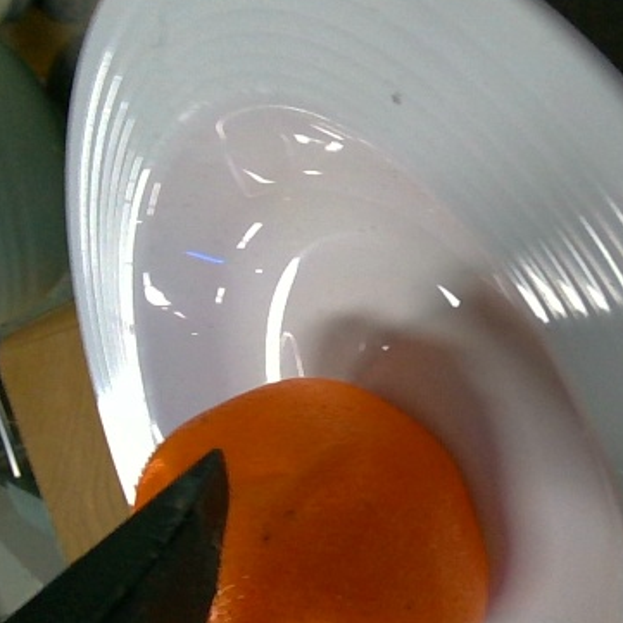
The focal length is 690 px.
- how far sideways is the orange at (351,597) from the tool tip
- Left by 0.017 metres.
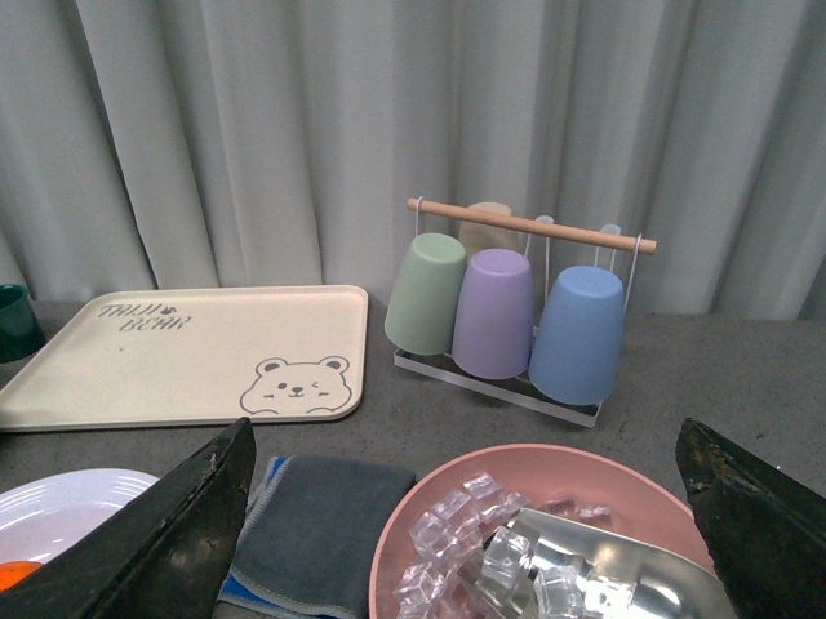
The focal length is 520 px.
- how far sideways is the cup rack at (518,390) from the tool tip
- Right by 0.095 metres.
